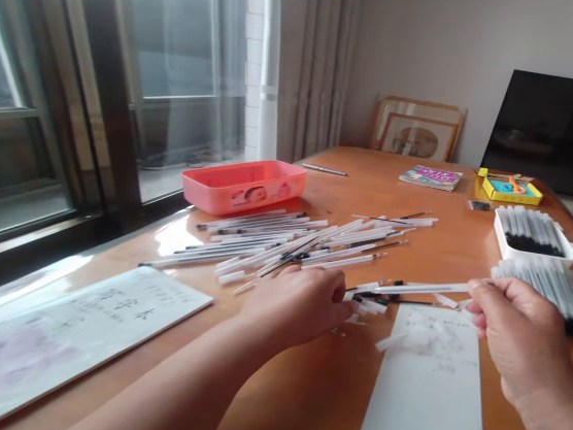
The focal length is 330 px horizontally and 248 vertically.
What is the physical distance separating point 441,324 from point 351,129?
1514 millimetres

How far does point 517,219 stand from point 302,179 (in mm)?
464

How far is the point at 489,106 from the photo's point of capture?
1310mm

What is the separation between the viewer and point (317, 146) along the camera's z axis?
1.450 meters

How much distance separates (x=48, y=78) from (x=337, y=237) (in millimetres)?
837

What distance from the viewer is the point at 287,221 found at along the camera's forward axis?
2.188ft

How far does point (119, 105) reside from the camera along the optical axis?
963 millimetres

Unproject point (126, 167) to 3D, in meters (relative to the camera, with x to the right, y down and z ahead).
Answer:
(-0.392, -0.182, 1.107)

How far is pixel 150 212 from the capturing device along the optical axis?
124.3 cm

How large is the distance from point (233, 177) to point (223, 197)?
153mm

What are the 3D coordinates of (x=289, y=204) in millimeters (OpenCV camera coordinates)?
(8, -30, 755)

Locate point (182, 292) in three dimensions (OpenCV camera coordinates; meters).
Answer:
(-0.110, 0.118, 0.508)

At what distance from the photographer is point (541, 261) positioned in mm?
437

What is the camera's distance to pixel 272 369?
0.388 metres

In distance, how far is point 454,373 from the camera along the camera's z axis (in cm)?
34.1

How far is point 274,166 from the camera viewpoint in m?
0.829
